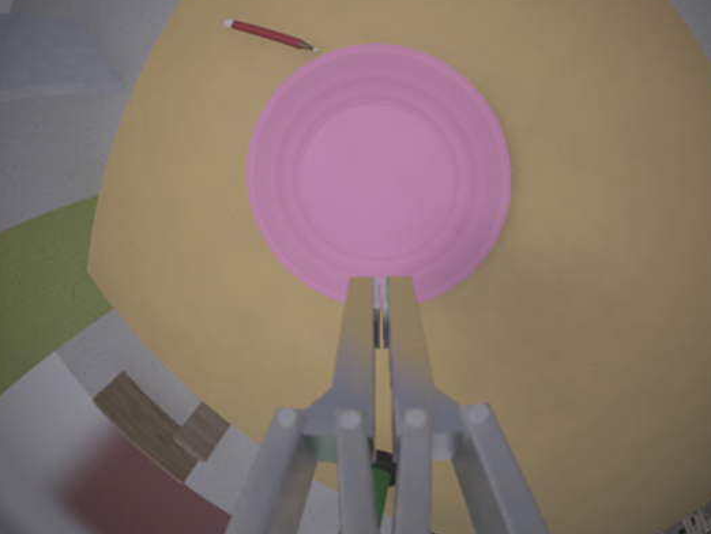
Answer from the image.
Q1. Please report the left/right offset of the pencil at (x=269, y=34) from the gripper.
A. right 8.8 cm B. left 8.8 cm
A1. B.

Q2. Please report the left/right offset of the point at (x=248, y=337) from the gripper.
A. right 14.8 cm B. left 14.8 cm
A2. B.

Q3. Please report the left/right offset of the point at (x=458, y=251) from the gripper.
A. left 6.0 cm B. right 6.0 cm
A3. B.

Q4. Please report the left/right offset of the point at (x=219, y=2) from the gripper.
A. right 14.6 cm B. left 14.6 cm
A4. B.

